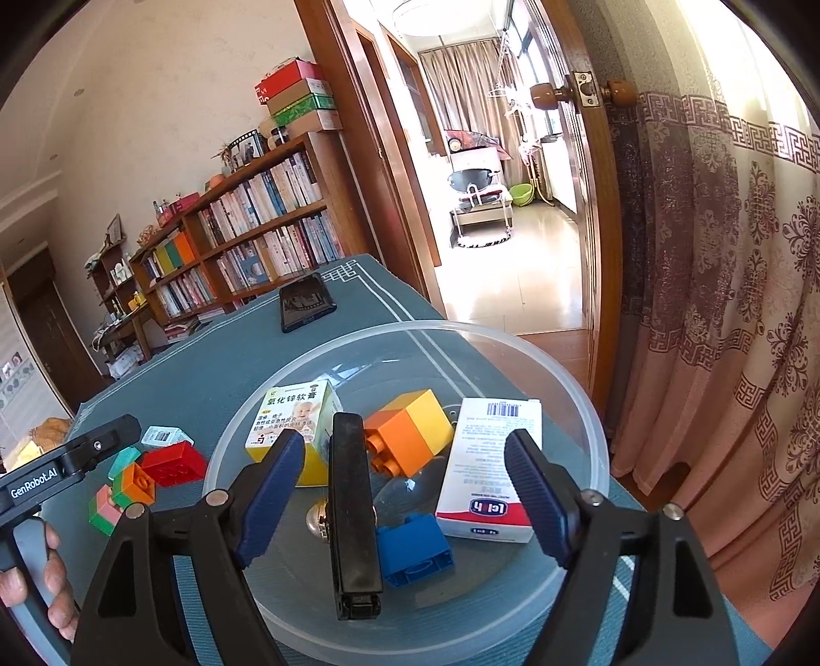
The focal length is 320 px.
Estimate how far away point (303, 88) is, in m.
0.776
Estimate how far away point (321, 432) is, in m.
0.166
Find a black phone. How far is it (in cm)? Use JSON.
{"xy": [306, 299], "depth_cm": 43.3}
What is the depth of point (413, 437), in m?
0.155
